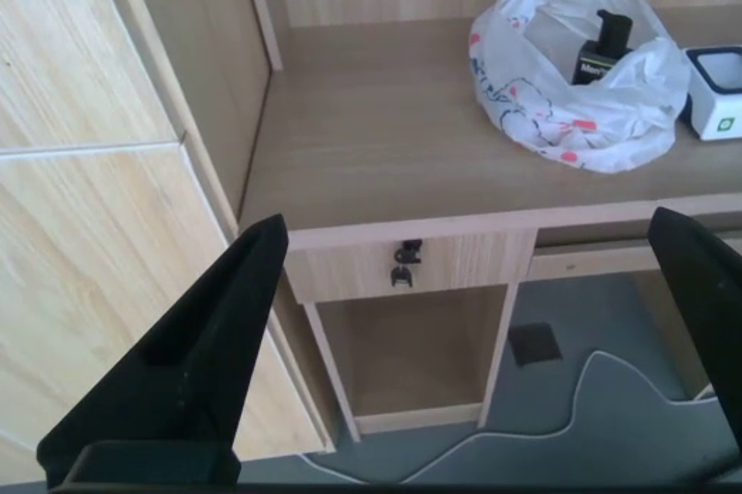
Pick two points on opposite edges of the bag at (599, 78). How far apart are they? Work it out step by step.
Actual size ~ 23.7 cm
Endpoints: (474, 78), (688, 78)
Size in pixels = 688 - 474 = 214 px
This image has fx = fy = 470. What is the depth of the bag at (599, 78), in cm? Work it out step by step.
Distance = focal length * actual size / size in pixels = 470 * 23.7 / 214 = 52.1 cm
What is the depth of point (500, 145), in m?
0.553
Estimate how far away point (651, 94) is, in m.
0.469
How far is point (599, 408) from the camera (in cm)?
107.2
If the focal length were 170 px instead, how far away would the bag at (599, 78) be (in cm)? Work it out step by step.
Distance = focal length * actual size / size in pixels = 170 * 23.7 / 214 = 18.8 cm
